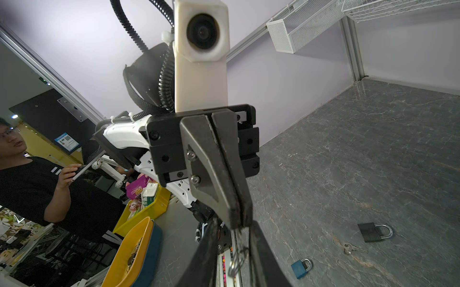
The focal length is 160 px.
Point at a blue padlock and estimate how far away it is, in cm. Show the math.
Pixel: (299, 269)
Endpoints: (293, 272), (311, 263)
Apparent size = √((311 - 293)² + (272 - 263)²) = 20 px
True size ≈ 4.3 cm
Distance from the camera = focal length · true size / apparent size = 160 · 4.3 / 20 = 34.4 cm
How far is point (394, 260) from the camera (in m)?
0.29
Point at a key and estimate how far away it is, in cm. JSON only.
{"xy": [348, 247], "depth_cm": 33.3}
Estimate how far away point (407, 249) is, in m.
0.29
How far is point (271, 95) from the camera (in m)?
0.71
